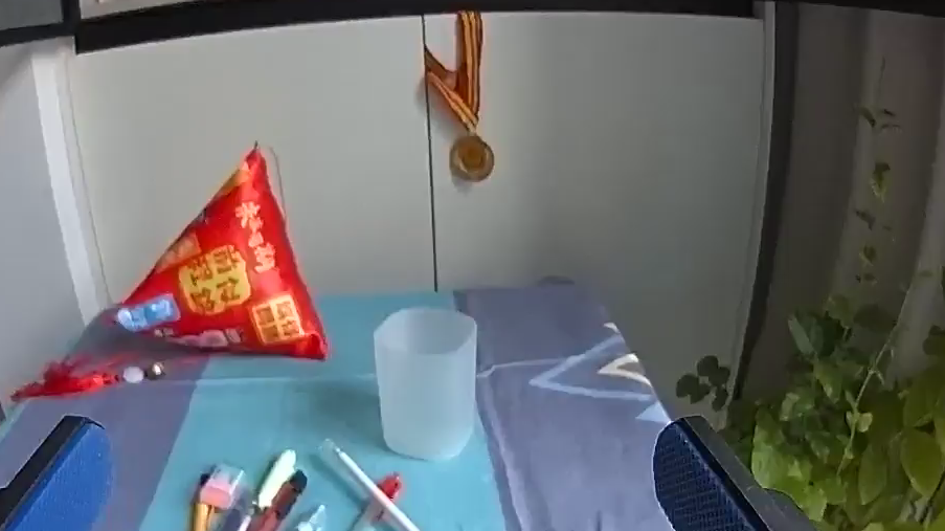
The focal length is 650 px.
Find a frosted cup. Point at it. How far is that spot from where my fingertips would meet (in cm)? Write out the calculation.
Where the fingertips would meet: pixel (389, 409), depth ≈ 12.9 cm
Frosted cup: pixel (433, 378), depth ≈ 43.7 cm
Ahead = object depth − fingertip depth = 43.7 − 12.9 = 30.8 cm
Right of the fingertips ≈ 3.3 cm
Down from the fingertips ≈ 6.5 cm
Distance = √(ahead² + right² + down²) = √(30.8² + 3.3² + 6.5²) = 31.7 cm
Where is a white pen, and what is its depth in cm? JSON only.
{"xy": [399, 521], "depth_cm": 39.7}
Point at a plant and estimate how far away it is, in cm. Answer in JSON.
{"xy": [870, 444], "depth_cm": 52.0}
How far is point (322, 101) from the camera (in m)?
0.87
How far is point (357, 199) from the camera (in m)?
0.92
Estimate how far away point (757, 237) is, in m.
0.93
